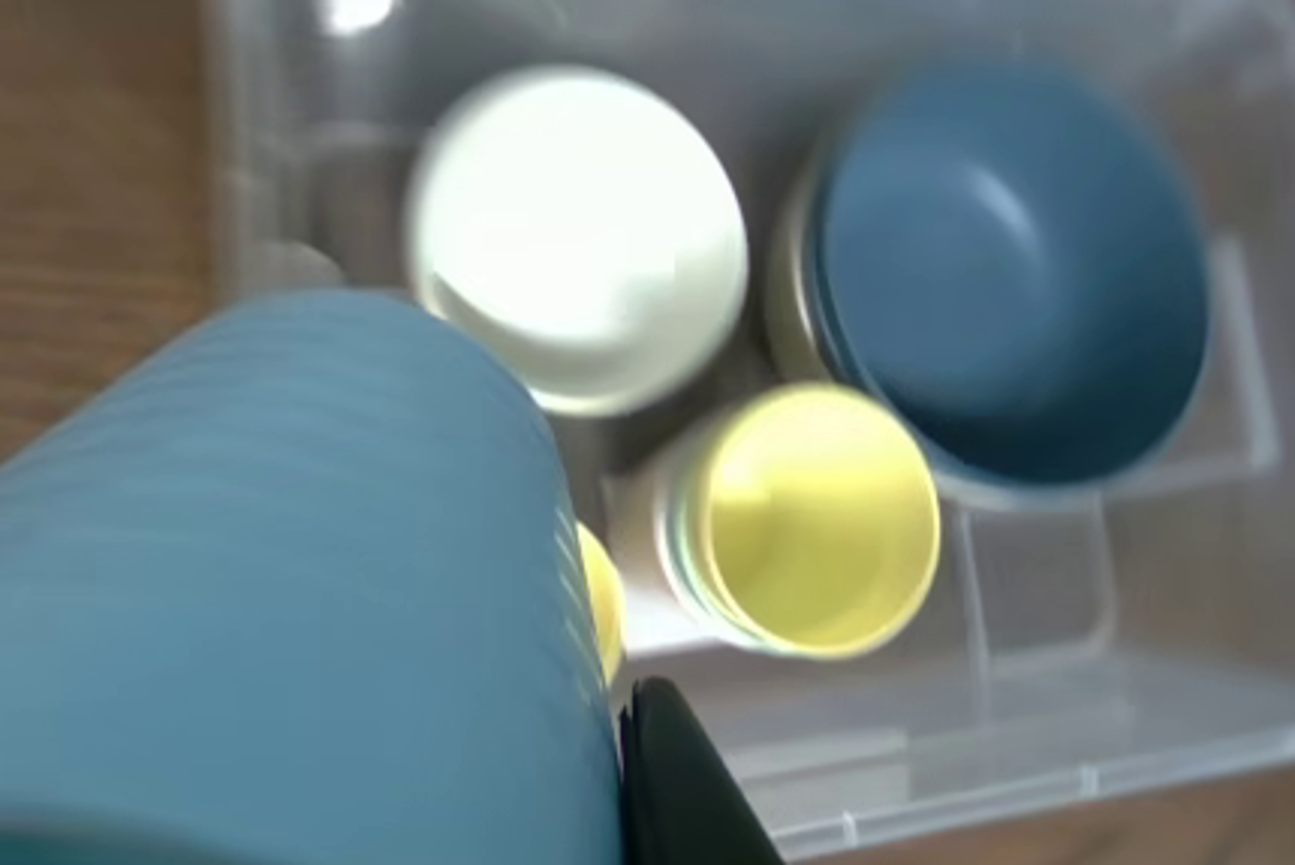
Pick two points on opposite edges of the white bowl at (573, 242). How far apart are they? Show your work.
Real span ~ 12.5 cm
Opposite edges: (444, 117), (717, 349)
Apparent span = sqrt((717 - 444)**2 + (349 - 117)**2) = 358 px
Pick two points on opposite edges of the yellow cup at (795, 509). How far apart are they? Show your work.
Real span ~ 8.0 cm
Opposite edges: (717, 431), (909, 623)
Apparent span = sqrt((909 - 717)**2 + (623 - 431)**2) = 272 px
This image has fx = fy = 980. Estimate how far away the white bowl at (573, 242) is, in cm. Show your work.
Depth = focal length * real span / apparent span = 980 * 12.5 / 358 = 34.2 cm
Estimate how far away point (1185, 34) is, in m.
0.38
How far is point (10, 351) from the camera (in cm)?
35.2
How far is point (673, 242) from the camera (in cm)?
37.2
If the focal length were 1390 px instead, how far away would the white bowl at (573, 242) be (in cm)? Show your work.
Depth = focal length * real span / apparent span = 1390 * 12.5 / 358 = 48.5 cm
